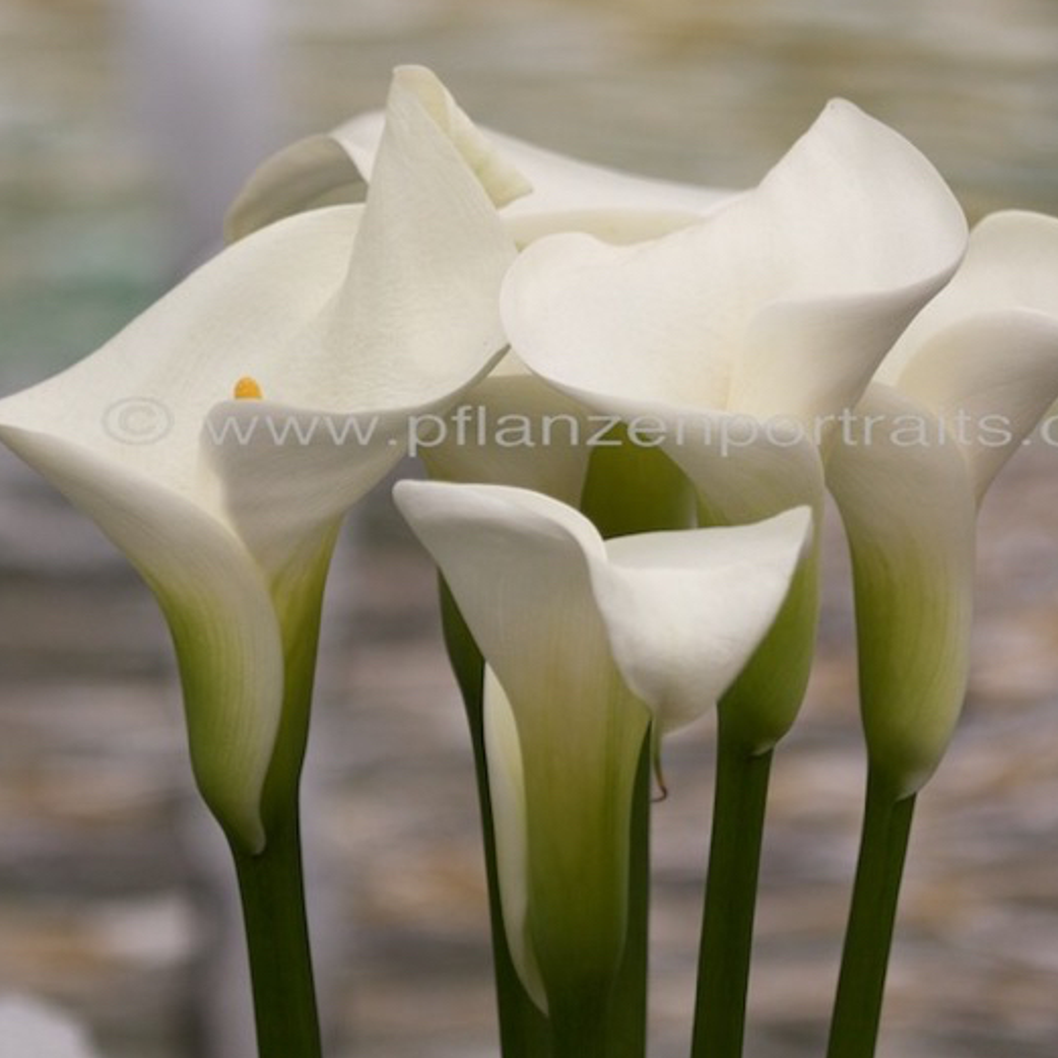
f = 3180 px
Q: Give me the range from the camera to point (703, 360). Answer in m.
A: 0.616m
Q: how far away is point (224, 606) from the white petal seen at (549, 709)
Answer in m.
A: 0.066m
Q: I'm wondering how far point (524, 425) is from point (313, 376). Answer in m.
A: 0.045m
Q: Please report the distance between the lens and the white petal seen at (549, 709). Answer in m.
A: 0.594m
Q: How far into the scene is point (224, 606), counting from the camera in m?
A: 0.605m
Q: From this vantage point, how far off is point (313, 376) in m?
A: 0.629m
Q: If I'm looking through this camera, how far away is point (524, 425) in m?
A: 0.644m
